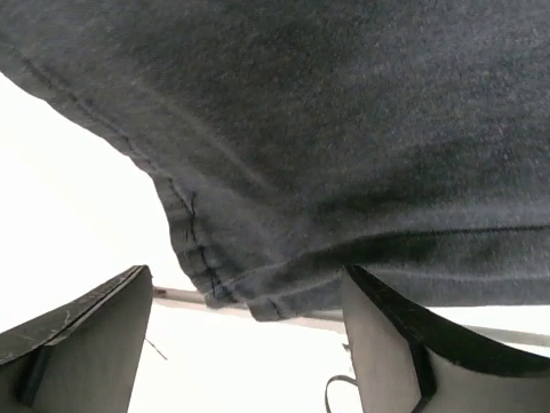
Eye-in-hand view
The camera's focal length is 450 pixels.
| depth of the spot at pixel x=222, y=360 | 0.380 metres |
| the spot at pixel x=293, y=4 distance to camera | 0.100 metres |
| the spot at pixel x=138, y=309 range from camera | 0.134 metres |
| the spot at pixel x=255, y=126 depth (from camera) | 0.128 metres |
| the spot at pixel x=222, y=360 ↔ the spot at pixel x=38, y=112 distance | 0.257 metres |
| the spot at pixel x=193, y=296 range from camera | 0.308 metres |
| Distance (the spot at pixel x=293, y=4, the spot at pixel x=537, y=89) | 0.059 metres |
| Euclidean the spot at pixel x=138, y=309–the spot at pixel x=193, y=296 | 0.178 metres |
